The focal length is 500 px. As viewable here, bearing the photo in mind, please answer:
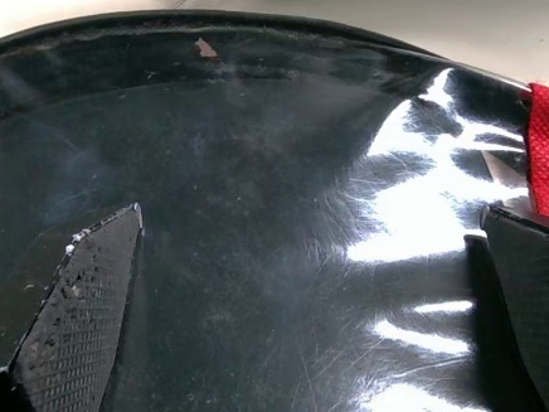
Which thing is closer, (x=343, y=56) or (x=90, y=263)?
(x=90, y=263)

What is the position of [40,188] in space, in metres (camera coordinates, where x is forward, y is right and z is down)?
(0.110, -0.053, -0.004)

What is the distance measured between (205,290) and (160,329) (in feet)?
0.038

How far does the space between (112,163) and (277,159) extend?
3.9cm

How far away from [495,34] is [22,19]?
0.166 meters

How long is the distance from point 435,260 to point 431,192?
0.70 inches

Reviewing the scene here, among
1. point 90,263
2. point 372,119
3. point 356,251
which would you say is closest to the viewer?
point 90,263

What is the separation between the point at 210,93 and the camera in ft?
0.431

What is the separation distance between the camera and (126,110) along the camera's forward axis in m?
0.126

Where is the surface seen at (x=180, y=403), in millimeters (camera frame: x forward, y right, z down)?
(86, -16, 34)

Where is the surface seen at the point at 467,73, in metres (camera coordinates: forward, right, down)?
(0.131, 0.051, -0.035)

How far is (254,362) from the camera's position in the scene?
0.091 m

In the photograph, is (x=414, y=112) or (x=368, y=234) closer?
(x=368, y=234)

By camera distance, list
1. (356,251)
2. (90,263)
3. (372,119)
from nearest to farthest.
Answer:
(90,263) → (356,251) → (372,119)

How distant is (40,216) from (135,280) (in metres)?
0.027

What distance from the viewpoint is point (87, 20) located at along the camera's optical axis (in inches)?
5.27

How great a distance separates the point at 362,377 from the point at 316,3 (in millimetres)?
136

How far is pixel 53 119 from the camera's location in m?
0.122

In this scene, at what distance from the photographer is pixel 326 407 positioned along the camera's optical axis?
87mm

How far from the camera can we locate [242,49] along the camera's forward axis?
137 millimetres

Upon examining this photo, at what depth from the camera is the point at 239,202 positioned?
0.111 metres

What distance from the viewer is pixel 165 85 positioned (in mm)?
133

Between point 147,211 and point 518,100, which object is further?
point 518,100
